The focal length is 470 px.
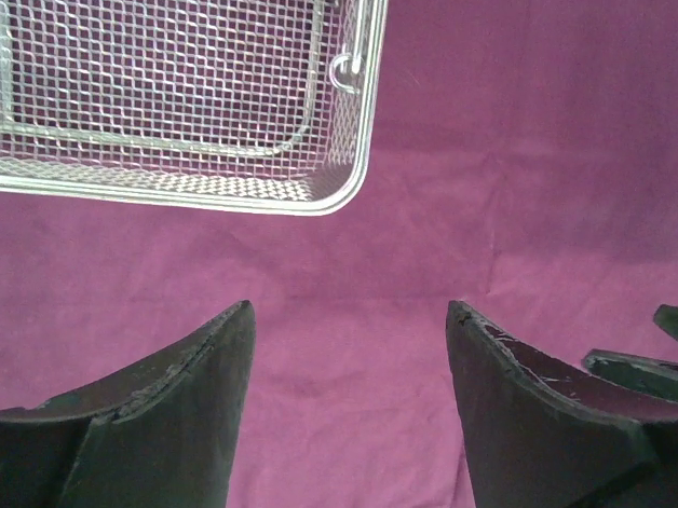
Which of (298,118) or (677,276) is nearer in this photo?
(298,118)

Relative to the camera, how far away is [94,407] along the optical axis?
0.069 meters

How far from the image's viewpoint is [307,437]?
0.326 m

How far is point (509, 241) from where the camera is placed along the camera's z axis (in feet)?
1.058

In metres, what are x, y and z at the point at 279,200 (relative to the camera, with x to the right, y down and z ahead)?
(-0.027, -0.025, 0.216)

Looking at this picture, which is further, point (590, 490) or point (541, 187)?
point (541, 187)

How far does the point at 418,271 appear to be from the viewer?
1.024ft

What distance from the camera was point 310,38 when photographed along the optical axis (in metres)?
0.260

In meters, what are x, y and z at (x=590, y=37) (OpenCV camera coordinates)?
(0.165, -0.143, 0.298)

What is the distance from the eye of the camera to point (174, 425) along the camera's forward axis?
0.084m

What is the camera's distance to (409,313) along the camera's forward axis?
31.8cm

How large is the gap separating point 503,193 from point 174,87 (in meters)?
0.215

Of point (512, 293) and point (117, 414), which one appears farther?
point (512, 293)

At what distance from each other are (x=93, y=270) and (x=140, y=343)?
52mm

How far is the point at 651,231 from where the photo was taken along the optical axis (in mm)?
350

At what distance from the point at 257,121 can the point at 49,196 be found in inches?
4.65

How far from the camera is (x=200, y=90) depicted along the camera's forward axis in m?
0.254

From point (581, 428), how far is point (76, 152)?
0.265m

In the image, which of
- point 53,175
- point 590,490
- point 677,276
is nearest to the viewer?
point 590,490

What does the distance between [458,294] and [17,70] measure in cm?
28.5

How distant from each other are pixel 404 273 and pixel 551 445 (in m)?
0.241

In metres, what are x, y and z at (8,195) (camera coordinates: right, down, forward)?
(-0.173, -0.030, 0.247)

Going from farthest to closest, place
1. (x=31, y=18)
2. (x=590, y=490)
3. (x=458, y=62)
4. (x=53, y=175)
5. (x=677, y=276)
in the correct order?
(x=677, y=276) → (x=458, y=62) → (x=31, y=18) → (x=53, y=175) → (x=590, y=490)
